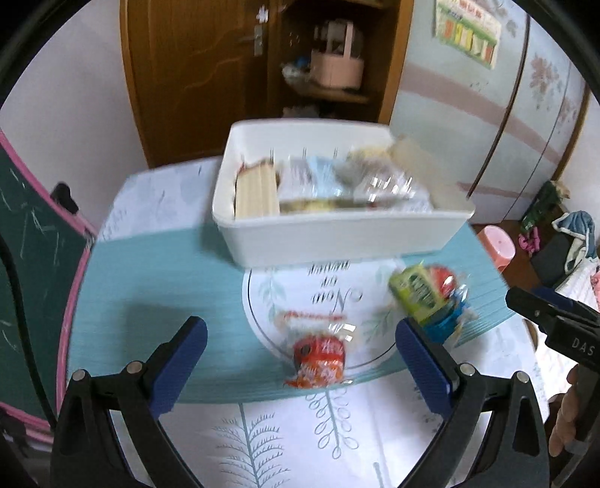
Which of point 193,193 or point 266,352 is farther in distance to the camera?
point 193,193

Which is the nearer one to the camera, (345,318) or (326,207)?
(345,318)

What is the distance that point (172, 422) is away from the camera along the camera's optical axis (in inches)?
5.90

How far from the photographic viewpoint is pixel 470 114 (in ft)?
2.236

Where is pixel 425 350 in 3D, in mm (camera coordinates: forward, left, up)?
(77, -51, -39)

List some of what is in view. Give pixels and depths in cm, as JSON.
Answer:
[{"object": "tabletop", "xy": [150, 300], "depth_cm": 22.7}]

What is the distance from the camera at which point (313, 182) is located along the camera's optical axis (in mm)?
296

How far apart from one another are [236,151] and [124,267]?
0.247 m

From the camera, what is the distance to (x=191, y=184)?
363mm

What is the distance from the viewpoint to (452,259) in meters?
0.290

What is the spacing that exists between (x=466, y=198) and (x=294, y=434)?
336 mm

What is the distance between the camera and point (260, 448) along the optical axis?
0.147 m

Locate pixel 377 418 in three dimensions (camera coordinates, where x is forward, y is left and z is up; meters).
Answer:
(0.167, -0.074, -0.154)

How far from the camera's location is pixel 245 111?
116.7 cm

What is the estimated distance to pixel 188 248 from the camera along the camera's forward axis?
0.909 feet

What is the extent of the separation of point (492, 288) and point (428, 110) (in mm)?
797

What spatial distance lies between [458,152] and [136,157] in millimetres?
1831

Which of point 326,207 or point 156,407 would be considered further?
point 326,207
